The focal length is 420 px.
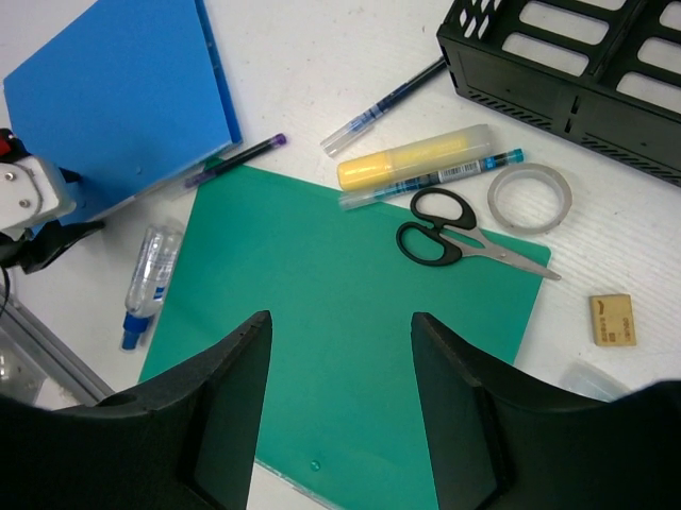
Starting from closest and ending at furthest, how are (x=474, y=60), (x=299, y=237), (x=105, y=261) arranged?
1. (x=474, y=60)
2. (x=299, y=237)
3. (x=105, y=261)

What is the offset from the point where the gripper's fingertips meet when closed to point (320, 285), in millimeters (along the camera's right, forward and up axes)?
(-19, 199, 1)

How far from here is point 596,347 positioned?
10.81 inches

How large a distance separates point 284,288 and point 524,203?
20.0 cm

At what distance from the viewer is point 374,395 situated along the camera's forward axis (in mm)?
325

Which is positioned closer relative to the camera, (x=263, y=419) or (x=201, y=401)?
(x=201, y=401)

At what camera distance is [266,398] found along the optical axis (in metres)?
0.36

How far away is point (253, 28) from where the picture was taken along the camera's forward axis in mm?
384

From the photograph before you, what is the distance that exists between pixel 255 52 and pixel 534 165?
10.50 inches

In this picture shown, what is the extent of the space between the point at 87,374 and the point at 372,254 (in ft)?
1.17

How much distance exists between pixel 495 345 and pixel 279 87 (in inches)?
11.07

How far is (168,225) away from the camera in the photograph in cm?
41.7

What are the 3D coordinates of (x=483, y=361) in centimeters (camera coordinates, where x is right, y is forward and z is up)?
(3.2, 9.6, -2.4)

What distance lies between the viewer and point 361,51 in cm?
34.3

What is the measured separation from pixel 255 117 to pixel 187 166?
8.0cm

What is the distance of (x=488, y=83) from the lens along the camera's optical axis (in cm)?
26.1

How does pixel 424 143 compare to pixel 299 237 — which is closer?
pixel 424 143

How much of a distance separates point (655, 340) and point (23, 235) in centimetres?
46.1

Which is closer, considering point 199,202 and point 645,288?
point 645,288

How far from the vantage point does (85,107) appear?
458 mm

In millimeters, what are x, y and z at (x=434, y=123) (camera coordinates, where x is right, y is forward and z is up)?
(68, 319, 103)

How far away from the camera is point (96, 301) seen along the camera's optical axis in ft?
1.49

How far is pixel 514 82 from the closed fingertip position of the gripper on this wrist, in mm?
184

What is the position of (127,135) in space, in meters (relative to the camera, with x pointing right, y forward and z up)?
(-0.226, 0.429, 0.127)

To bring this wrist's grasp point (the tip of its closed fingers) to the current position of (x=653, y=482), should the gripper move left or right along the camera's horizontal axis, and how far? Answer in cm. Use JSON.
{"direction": "right", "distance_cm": 3.1}

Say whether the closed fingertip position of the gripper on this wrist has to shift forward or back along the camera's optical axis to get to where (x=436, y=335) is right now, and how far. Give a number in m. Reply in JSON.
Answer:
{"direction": "back", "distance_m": 0.033}

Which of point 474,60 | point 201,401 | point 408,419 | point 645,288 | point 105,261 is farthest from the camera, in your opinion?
point 105,261
